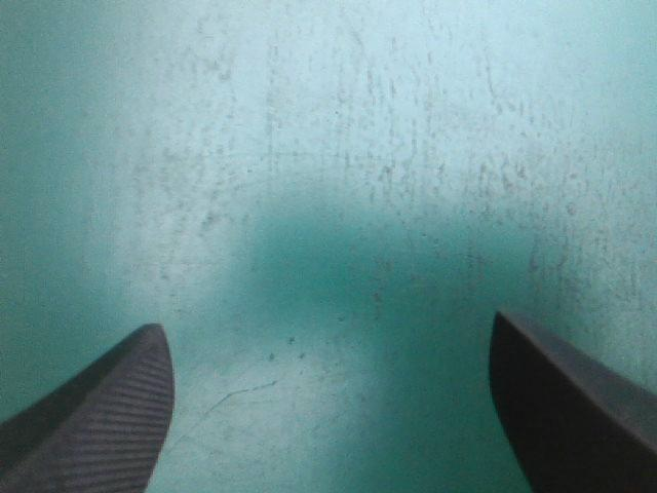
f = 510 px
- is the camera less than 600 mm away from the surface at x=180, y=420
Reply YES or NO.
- YES
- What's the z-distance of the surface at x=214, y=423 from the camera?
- Approximately 25.2 cm.
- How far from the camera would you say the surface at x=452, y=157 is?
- Around 32.9 cm.
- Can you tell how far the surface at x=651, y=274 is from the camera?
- 32.4 cm from the camera.
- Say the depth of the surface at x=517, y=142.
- Roughly 33.0 cm from the viewpoint.
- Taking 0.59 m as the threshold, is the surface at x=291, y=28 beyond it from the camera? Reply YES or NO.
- NO
